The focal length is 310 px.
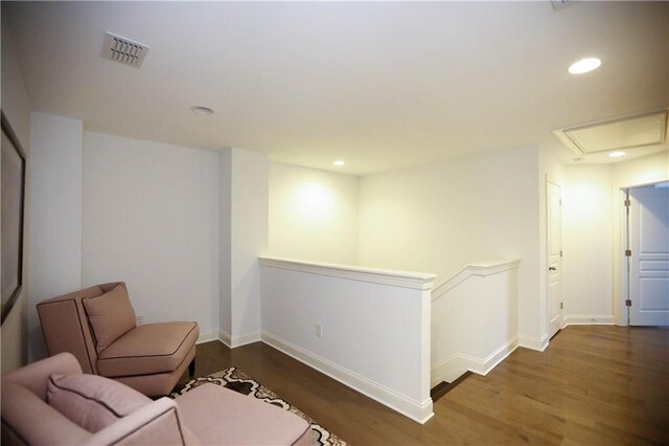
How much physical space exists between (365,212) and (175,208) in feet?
10.3

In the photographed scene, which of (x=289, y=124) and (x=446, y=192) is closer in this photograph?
(x=289, y=124)

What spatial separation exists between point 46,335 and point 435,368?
3398 mm

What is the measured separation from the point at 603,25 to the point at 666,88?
1.17 m

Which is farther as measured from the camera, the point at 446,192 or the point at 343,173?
the point at 343,173

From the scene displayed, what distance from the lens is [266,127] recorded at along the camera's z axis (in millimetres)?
2900

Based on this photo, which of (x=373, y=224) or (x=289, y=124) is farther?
(x=373, y=224)

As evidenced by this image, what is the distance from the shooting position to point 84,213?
3.05 meters

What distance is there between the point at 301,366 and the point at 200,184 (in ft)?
7.95

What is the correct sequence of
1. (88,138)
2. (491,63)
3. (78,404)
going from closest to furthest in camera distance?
1. (78,404)
2. (491,63)
3. (88,138)

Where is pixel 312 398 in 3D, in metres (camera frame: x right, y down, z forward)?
(-0.18, 1.41, 2.48)

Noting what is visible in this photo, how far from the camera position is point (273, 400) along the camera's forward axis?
2.42 metres

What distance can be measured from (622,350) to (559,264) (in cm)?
114

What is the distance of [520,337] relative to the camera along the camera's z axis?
3.65 meters

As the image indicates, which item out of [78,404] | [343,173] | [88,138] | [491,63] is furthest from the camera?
[343,173]

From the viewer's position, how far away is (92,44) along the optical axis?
5.38ft

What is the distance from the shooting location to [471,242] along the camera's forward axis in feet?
13.3

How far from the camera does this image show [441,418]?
221 cm

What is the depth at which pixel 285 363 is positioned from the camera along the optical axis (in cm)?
313

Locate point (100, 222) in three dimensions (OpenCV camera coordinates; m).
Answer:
(-2.38, -0.01, 3.14)

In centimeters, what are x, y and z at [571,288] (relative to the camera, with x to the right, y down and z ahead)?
(349, 96, 455)

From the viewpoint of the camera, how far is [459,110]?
8.20 ft

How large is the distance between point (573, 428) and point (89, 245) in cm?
436
